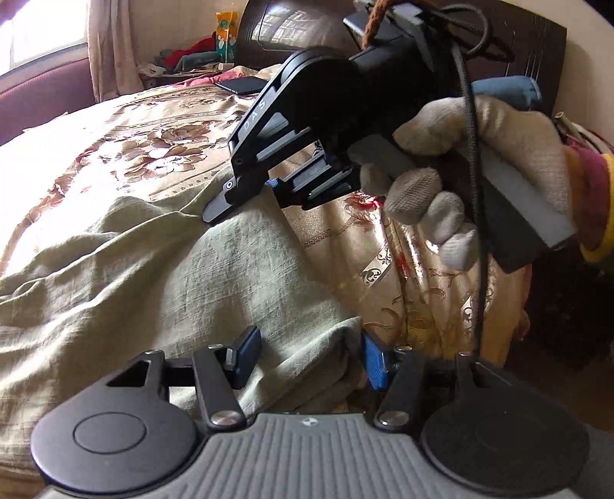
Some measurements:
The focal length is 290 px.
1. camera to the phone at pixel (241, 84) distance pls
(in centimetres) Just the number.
82.7
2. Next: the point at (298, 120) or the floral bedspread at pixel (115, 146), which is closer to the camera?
point at (298, 120)
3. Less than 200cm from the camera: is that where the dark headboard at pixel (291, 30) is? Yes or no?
Yes
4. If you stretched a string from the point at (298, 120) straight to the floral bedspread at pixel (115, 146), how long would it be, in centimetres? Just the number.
40.3
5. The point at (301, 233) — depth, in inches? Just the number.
9.4
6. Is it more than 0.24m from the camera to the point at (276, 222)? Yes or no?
No
